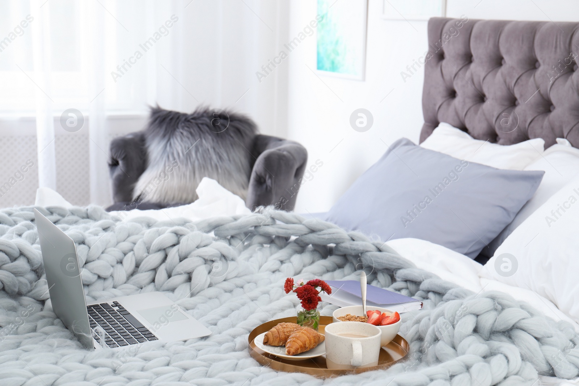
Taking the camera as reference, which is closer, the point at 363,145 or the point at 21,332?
the point at 21,332

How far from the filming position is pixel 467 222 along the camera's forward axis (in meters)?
1.60

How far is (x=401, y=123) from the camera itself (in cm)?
255

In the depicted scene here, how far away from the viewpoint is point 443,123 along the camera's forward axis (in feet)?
7.07

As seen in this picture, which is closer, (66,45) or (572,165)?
(572,165)

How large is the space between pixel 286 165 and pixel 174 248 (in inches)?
61.8

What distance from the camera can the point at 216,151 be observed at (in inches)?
110

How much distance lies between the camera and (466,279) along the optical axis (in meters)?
1.35

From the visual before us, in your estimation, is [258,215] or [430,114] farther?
[430,114]

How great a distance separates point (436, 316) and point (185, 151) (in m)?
2.07

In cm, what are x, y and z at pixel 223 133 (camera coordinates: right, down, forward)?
(-36, -32, 286)

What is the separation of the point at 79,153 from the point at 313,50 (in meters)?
1.61

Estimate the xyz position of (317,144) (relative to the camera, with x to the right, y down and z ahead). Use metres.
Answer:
(0.18, -0.31, 3.37)

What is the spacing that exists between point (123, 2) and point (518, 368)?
126 inches

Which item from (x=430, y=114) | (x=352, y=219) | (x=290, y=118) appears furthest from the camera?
(x=290, y=118)

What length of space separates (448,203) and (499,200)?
0.15 metres

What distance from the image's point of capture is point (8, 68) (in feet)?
10.1

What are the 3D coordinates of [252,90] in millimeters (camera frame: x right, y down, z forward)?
(-259, -712, 3693)

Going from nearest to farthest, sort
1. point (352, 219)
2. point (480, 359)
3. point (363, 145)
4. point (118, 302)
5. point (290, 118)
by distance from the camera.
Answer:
1. point (480, 359)
2. point (118, 302)
3. point (352, 219)
4. point (363, 145)
5. point (290, 118)

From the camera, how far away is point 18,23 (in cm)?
306

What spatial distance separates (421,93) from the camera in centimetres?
241

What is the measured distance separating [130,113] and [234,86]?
2.39 feet

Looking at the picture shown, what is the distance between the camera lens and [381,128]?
270cm
